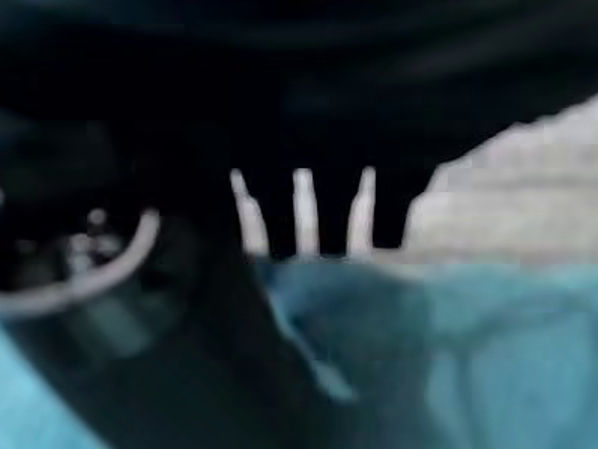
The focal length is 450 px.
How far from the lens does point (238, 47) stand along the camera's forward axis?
5.0cm

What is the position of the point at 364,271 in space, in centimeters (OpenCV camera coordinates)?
(1.7, 1.2, 11.6)

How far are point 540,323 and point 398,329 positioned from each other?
3.2 centimetres

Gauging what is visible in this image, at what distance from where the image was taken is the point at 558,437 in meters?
0.088

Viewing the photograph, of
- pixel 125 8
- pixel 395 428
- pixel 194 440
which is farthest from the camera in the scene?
pixel 395 428

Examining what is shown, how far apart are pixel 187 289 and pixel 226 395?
21 millimetres

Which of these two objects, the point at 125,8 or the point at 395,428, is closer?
the point at 125,8

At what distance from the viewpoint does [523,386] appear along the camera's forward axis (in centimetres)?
9.5

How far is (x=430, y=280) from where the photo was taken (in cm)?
11.1

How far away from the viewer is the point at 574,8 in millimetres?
49

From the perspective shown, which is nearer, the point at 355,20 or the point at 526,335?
the point at 355,20

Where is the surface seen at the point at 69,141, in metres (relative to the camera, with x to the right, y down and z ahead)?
(-0.027, -0.009, 0.055)

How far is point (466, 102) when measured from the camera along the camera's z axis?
0.196 feet

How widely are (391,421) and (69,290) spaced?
7.3 cm

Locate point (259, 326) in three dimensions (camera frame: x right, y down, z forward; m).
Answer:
(-0.006, 0.017, 0.073)

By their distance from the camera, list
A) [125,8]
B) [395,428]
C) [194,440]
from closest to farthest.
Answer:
[125,8] → [194,440] → [395,428]

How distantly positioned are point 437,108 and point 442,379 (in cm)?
6.5

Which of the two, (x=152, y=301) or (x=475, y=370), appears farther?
(x=475, y=370)

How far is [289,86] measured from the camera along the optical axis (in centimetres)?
5.5

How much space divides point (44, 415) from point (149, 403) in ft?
0.204

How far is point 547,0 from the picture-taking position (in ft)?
0.157

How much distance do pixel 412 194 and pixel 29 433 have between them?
0.352 ft

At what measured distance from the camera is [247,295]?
69 millimetres
